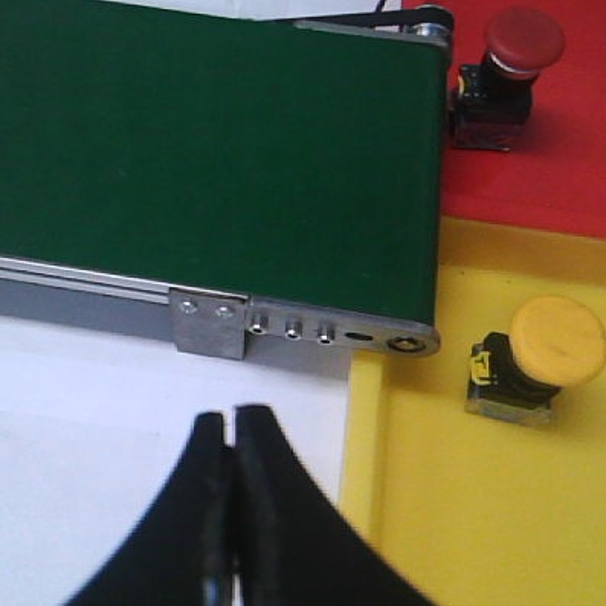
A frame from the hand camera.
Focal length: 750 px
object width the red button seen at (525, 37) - 0.036 m
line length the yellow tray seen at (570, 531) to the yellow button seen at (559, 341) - 0.098 m
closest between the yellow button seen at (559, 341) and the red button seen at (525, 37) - the yellow button
